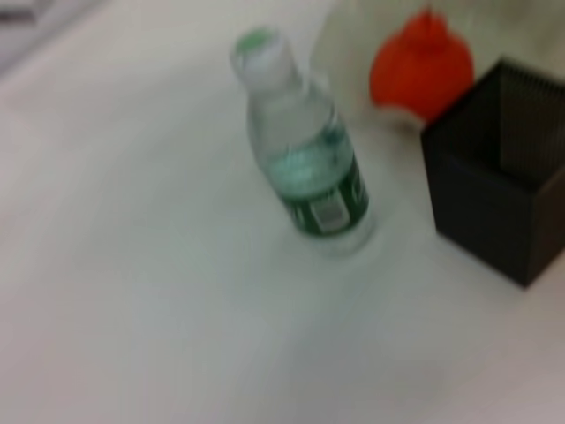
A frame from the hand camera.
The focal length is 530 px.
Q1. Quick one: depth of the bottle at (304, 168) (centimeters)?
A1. 31.3 cm

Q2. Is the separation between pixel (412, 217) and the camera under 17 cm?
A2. no

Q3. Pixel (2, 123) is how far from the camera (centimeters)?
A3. 66.5 cm

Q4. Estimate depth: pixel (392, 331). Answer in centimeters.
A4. 34.9 cm

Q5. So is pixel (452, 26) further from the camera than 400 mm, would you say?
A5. yes

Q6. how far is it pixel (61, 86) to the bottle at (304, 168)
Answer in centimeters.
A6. 48.4 cm

